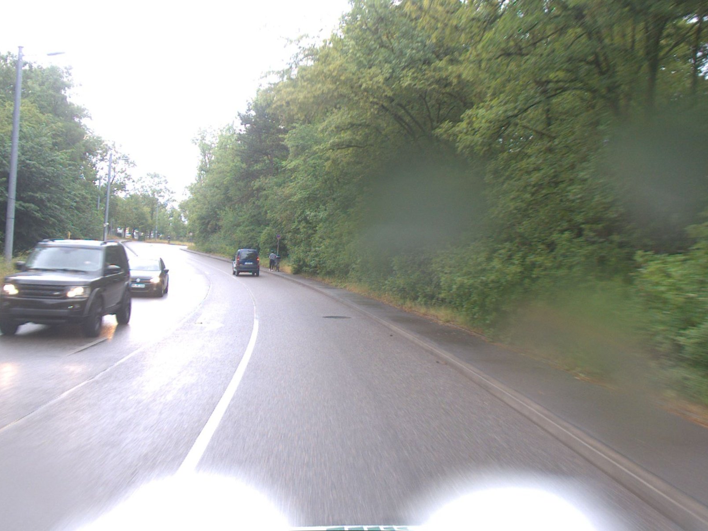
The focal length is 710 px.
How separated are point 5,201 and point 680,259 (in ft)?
104

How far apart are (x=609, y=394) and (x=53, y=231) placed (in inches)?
1300

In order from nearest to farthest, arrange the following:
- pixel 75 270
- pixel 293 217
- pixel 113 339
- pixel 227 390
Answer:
pixel 227 390 < pixel 113 339 < pixel 75 270 < pixel 293 217

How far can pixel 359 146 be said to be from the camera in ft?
81.6

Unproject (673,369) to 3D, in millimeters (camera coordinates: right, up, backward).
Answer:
(3541, -1097, -7975)

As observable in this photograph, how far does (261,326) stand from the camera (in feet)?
57.2

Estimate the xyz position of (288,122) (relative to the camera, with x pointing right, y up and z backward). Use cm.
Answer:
(-183, 384, -2004)

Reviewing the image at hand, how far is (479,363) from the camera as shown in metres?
10.5

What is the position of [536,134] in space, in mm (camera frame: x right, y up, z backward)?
(3954, 2708, -15502)

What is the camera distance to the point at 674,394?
740 centimetres

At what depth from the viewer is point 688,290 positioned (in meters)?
8.62

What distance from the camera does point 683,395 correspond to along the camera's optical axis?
297 inches

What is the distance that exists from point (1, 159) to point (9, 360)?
25.9 meters

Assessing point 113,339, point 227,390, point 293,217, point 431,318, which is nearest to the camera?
point 227,390

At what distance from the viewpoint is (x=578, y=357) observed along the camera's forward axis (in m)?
10.0

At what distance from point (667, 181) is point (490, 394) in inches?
164

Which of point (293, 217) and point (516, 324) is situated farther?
point (293, 217)

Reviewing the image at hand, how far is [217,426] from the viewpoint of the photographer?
6.80m

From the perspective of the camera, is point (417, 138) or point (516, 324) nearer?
point (516, 324)

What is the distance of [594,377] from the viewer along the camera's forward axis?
9099 millimetres

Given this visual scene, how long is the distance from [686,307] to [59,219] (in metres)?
35.8

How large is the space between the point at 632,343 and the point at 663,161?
103 inches

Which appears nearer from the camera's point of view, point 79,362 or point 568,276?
point 79,362
